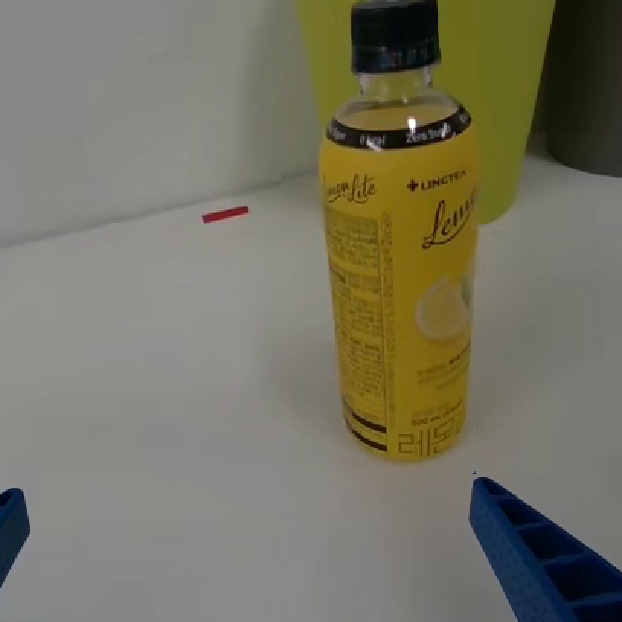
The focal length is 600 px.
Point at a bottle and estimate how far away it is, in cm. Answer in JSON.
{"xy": [400, 180], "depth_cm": 21.4}
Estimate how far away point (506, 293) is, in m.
0.41
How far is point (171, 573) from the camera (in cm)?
27.5
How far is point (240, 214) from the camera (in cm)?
58.4
